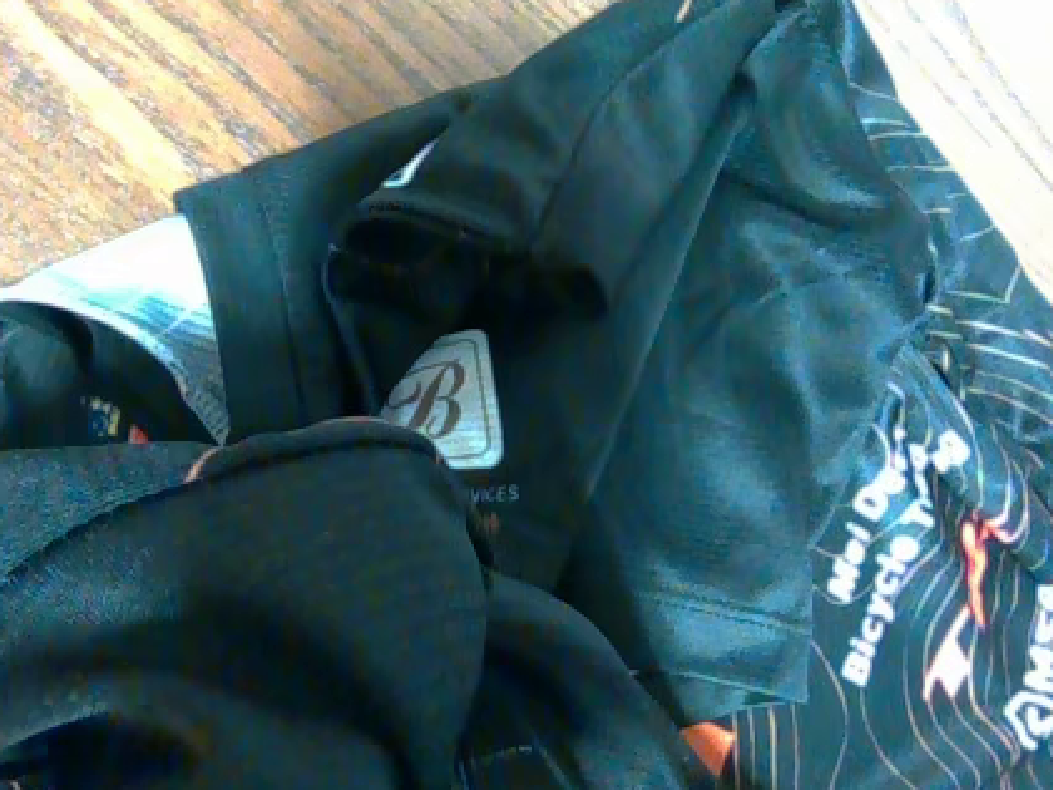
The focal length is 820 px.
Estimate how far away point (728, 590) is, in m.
0.20
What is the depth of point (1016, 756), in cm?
23.8
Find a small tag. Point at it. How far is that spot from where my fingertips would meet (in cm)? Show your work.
Where the fingertips would meet: pixel (406, 683), depth ≈ 9.5 cm
Small tag: pixel (445, 395), depth ≈ 17.9 cm
Forward = object depth − fingertip depth = 17.9 − 9.5 = 8.4 cm
Right of the fingertips ≈ 0.7 cm
Down from the fingertips ≈ -3.4 cm
Straight-line distance = √(forward² + right² + down²) = √(8.4² + 0.7² + (-3.4)²) = 9.1 cm
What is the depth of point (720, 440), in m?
0.21
